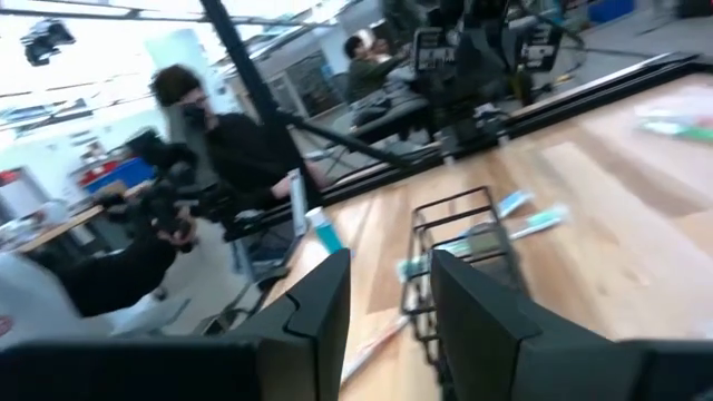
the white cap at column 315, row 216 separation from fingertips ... 42.3 centimeters
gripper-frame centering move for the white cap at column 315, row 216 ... left 7.1 centimeters and down 14.9 centimeters
